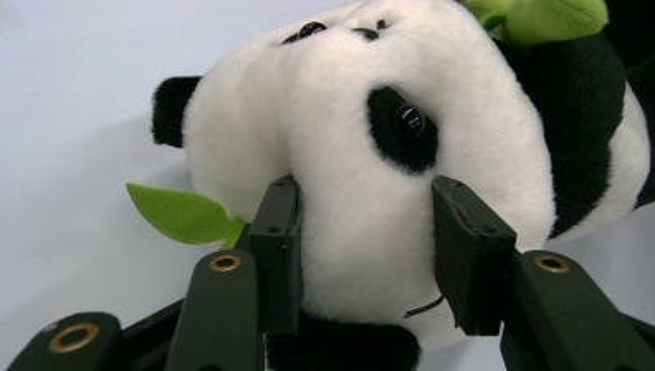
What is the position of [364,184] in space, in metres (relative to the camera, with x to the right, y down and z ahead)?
(0.012, 0.000, 0.113)

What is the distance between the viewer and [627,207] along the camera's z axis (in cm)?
14.8

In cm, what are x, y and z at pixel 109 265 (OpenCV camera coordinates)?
(-8.5, 3.1, 14.1)

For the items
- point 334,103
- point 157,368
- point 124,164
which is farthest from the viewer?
point 124,164

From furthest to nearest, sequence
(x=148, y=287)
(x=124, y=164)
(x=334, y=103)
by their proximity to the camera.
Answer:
(x=124, y=164) > (x=148, y=287) > (x=334, y=103)

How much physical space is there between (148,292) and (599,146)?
0.179 metres

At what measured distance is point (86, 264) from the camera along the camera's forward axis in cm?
13.8

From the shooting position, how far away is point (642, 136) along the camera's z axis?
0.458ft

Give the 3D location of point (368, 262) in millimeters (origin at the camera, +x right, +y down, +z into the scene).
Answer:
(13, 25, 114)

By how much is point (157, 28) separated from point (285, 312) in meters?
0.224

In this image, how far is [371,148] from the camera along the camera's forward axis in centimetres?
11.3

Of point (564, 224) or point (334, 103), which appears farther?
point (564, 224)

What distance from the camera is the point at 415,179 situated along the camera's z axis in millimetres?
116

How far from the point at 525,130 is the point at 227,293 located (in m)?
0.106

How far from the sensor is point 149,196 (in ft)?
0.380

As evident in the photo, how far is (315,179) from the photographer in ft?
0.369

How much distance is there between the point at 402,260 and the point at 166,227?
80 mm

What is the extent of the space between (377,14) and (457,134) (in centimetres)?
4.8

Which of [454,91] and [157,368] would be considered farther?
[454,91]

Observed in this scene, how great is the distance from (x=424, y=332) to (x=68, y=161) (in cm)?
16.5

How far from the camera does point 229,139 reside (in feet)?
0.425

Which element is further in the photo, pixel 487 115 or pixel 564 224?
pixel 564 224

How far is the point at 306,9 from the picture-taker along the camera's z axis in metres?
0.307
